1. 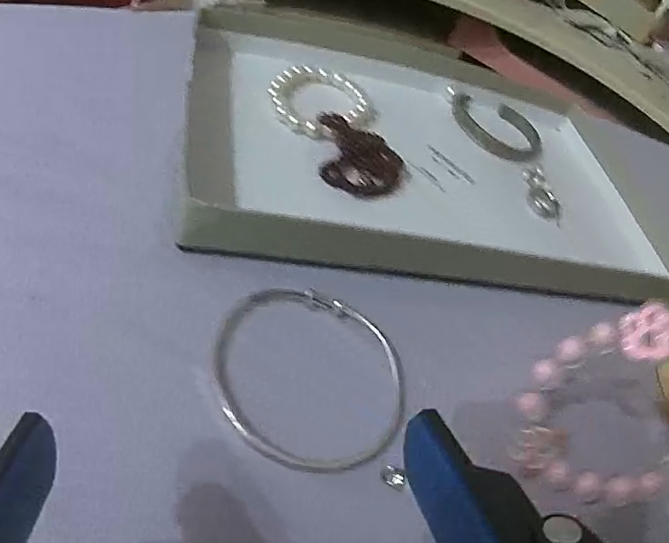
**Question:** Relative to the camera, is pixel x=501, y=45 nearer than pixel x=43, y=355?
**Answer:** no

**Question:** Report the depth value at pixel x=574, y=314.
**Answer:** 10.6 inches

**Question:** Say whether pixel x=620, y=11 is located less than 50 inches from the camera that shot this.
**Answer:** yes

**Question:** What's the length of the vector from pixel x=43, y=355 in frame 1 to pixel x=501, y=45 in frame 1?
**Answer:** 29.9 inches

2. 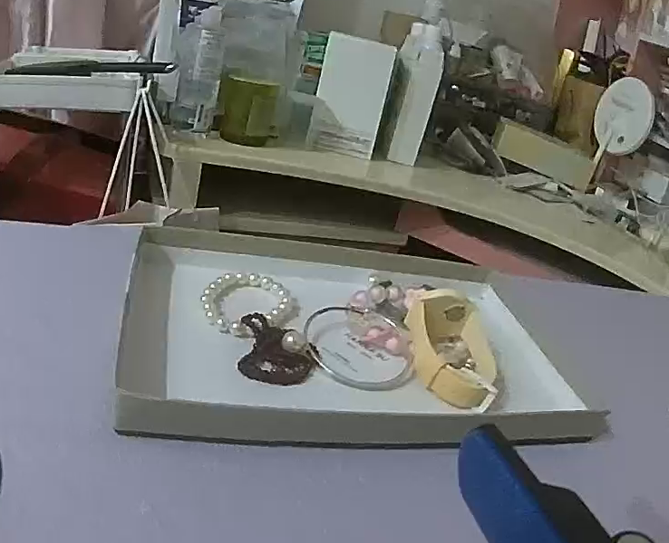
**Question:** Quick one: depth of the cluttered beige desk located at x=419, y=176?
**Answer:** 34.8 inches

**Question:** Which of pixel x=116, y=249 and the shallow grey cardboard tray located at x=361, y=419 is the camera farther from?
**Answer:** pixel x=116, y=249

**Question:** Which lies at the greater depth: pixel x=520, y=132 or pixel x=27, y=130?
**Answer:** pixel x=520, y=132

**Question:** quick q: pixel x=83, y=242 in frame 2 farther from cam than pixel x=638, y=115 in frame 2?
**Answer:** no

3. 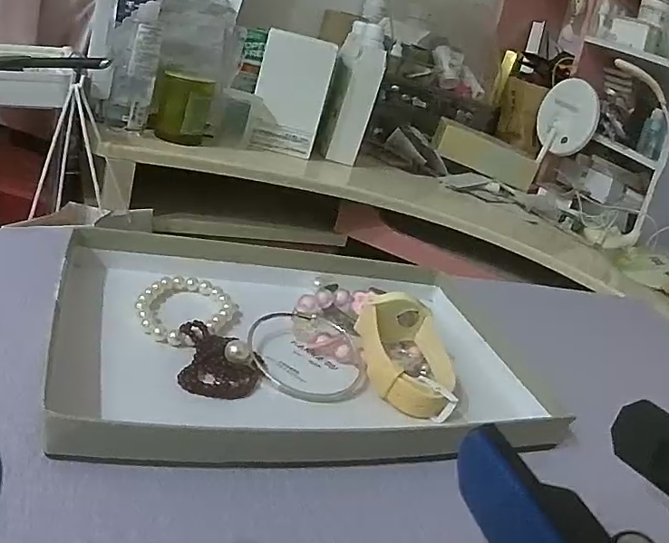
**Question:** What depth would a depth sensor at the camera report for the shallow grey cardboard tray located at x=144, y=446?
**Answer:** 8.4 inches

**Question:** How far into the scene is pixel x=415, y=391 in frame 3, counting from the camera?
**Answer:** 12.0 inches

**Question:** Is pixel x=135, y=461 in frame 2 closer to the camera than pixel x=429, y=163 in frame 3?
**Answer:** yes

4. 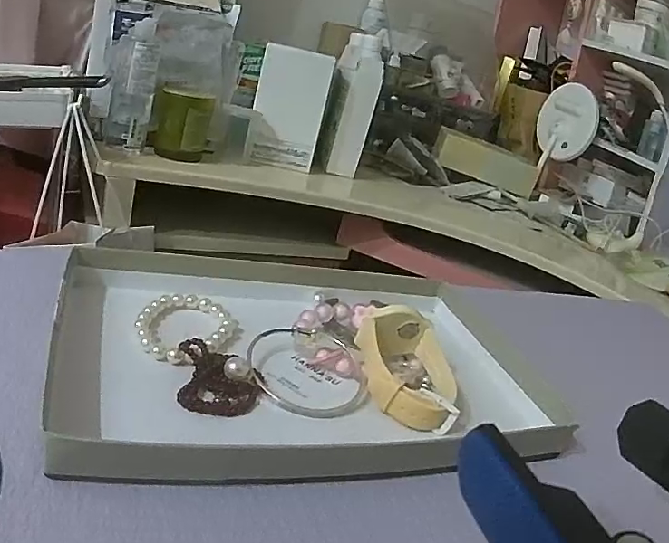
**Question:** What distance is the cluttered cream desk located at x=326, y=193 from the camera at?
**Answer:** 31.3 inches

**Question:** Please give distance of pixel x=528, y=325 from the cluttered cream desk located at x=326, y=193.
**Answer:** 15.2 inches

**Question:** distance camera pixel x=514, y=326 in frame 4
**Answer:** 19.5 inches

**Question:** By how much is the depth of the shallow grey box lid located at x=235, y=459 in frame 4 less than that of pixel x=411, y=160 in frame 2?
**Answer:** 27.2 inches

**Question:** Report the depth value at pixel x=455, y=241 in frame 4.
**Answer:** 35.2 inches

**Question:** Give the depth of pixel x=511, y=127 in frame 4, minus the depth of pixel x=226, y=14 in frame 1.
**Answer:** 35.0 inches

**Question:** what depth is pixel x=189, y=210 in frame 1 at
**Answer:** 7.8 inches

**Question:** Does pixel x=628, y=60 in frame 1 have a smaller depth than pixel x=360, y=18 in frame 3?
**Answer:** yes

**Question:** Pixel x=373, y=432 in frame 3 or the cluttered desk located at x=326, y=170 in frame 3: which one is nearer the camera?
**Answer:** pixel x=373, y=432 in frame 3

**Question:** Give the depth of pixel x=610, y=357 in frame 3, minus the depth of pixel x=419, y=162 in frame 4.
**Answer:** -21.5 inches

